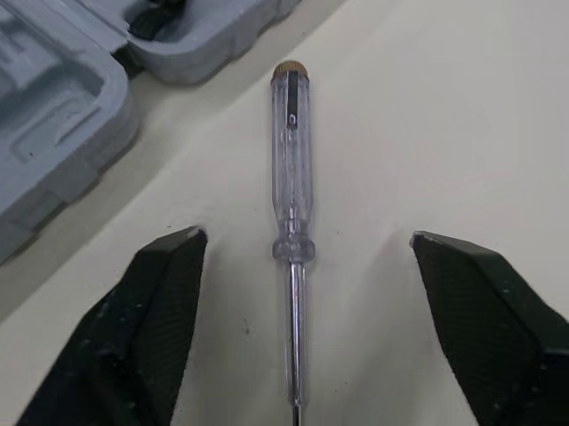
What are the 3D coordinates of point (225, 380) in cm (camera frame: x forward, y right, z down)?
(9.5, -1.6, 4.6)

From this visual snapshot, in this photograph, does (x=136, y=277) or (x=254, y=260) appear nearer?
(x=136, y=277)

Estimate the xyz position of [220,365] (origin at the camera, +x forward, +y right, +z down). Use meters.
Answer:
(0.096, -0.018, 0.042)

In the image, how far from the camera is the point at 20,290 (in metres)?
0.098

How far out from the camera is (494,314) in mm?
64

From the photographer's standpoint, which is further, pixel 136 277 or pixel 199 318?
pixel 199 318

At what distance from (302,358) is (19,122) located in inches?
4.44

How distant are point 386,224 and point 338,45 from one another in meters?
0.072

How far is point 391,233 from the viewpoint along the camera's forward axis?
11.1 cm

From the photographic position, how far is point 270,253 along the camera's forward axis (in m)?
0.107

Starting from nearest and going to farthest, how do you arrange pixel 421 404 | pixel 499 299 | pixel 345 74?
pixel 499 299
pixel 421 404
pixel 345 74

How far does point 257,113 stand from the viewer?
0.121 meters

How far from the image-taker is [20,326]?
9.6 cm

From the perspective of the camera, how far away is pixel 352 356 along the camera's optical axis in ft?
0.323

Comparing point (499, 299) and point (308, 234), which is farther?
point (308, 234)

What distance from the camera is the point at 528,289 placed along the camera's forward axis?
0.065 metres

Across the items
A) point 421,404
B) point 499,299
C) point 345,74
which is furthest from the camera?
point 345,74

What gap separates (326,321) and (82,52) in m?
0.110

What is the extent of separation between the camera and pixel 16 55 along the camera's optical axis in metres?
0.111

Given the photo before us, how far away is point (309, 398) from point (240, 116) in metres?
0.091

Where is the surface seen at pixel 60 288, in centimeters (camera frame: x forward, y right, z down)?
(9.9, -6.4, 2.2)

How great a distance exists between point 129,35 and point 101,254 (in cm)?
6.9
